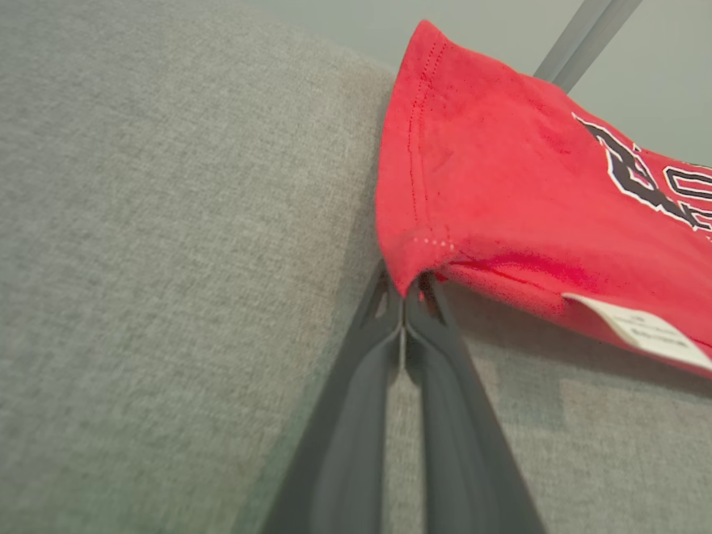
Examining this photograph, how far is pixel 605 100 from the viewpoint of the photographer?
20.91 inches

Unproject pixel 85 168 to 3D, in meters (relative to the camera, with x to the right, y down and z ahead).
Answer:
(-0.085, -0.031, 0.128)

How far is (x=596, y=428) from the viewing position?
128 mm

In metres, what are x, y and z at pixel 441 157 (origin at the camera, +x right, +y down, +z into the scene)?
(0.040, -0.051, 0.178)

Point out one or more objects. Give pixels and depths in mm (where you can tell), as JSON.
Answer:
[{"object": "metal pole", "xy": [592, 25], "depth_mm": 455}, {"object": "white label", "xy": [636, 333]}]

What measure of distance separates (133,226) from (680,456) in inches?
7.82

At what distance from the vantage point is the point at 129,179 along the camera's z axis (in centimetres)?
13.0

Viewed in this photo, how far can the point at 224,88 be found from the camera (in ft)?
0.562

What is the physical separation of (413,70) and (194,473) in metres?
0.197

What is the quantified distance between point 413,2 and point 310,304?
500 millimetres

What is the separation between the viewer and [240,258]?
0.125 m

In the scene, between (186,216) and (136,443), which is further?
(186,216)

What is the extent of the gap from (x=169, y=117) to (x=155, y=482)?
0.404 feet

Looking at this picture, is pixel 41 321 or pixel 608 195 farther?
pixel 608 195

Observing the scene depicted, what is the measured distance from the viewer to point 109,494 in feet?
0.282

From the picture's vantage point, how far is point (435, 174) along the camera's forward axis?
6.62 inches

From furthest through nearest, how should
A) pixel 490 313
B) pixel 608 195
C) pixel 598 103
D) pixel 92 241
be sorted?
pixel 598 103 > pixel 608 195 > pixel 490 313 > pixel 92 241

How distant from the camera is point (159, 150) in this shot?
140mm
